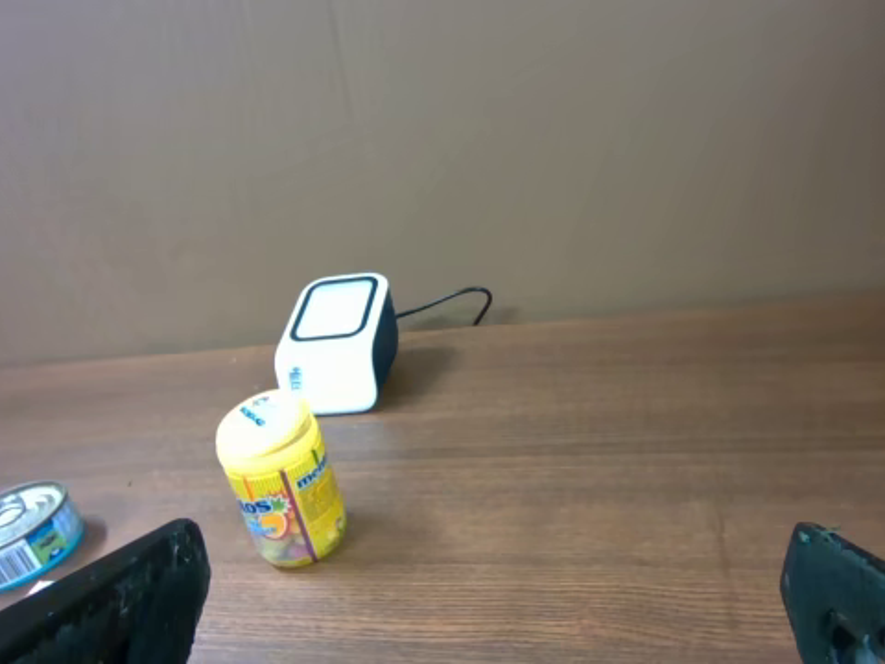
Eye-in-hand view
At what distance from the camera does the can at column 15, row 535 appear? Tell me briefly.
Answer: Maybe 376 mm.
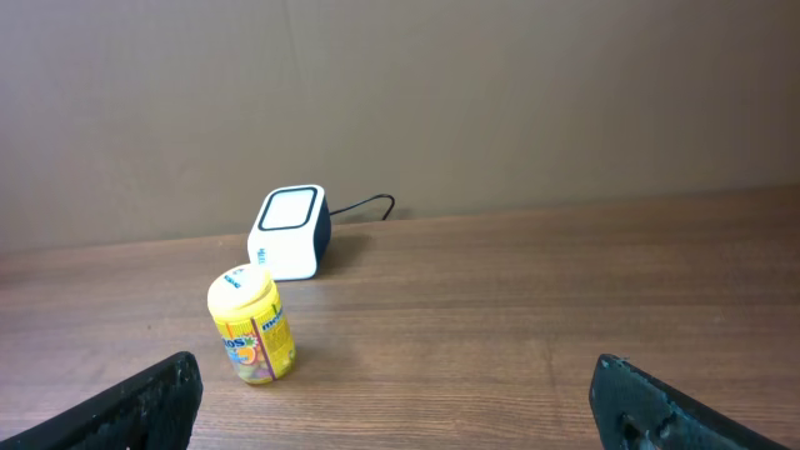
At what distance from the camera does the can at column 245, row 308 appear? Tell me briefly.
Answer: Maybe 326 mm.
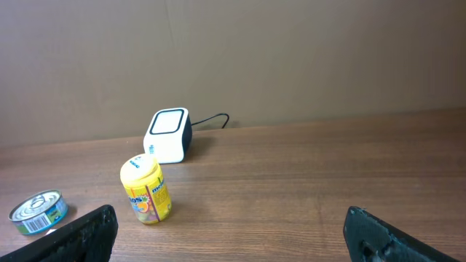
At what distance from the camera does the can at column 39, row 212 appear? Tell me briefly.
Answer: Maybe 377 mm.
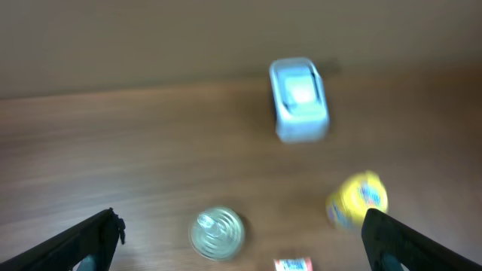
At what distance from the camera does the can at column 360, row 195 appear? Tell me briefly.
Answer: Maybe 335 mm.
